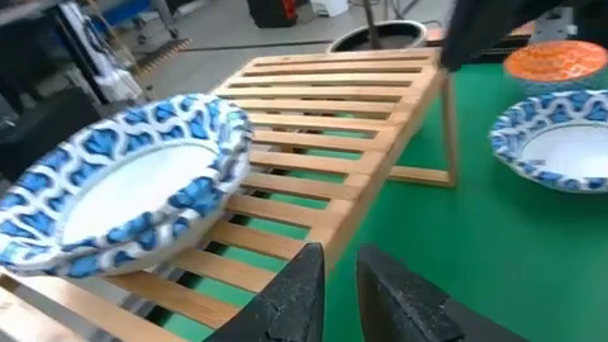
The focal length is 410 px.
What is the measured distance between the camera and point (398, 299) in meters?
0.072

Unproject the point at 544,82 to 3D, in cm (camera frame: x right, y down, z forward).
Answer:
(30.4, -11.1, 52.4)

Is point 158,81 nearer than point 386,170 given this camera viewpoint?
No

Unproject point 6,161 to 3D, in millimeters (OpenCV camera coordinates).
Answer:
(-1530, -48, 2092)

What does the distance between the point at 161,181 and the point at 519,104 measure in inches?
17.01

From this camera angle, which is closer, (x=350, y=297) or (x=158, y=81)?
(x=350, y=297)

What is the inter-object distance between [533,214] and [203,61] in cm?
390.1

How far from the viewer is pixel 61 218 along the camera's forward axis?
300mm

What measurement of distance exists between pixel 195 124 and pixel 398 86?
0.184 metres

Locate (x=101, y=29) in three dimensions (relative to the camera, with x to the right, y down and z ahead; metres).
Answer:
(-1.633, -1.137, 3.339)

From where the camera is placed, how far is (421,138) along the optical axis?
0.592 metres

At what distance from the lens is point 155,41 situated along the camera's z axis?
15.444 feet

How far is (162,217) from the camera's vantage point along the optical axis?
0.218m

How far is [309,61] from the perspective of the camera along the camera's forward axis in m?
0.479

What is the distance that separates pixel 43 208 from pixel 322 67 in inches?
11.65

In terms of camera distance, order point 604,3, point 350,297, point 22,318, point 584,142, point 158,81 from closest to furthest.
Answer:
point 22,318 → point 350,297 → point 584,142 → point 604,3 → point 158,81

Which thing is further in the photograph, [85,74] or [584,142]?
[85,74]

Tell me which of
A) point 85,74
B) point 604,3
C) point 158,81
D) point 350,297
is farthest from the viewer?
point 158,81

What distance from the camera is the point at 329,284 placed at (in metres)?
0.424

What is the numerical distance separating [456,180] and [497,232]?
0.086 meters

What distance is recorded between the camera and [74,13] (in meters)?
3.094

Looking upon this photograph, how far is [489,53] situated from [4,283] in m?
0.748

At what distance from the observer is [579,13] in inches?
24.33
